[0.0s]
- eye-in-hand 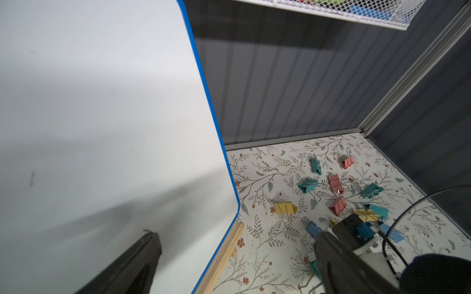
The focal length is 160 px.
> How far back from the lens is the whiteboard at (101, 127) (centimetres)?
About 11.0 cm
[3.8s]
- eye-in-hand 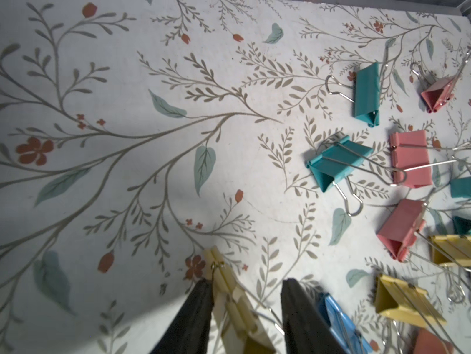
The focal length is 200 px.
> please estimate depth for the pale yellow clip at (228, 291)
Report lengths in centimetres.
About 8.9 cm
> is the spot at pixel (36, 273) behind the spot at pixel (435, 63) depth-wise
No
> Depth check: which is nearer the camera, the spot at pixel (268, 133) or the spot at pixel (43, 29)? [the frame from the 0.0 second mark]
The spot at pixel (43, 29)
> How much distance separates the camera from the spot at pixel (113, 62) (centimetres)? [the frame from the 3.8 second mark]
About 13.2 cm
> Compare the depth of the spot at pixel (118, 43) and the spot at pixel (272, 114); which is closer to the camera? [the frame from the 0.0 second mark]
The spot at pixel (118, 43)
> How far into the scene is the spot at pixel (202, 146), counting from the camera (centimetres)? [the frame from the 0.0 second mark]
About 19.4 cm
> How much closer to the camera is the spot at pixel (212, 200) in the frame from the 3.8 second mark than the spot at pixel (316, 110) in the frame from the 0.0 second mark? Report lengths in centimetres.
43.4 cm
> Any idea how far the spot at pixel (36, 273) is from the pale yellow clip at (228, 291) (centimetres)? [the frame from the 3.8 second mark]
About 9.5 cm
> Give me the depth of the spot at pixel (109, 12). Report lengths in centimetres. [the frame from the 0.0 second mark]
About 10.4 cm
